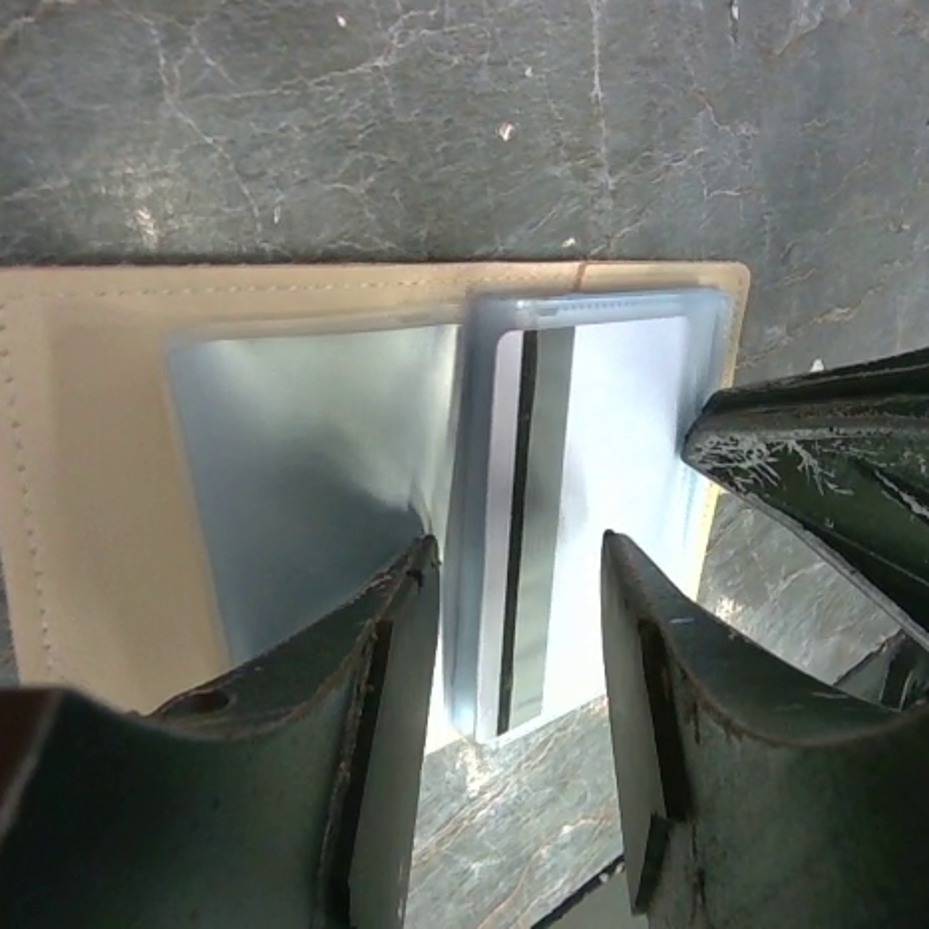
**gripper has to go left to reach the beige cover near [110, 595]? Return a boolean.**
true

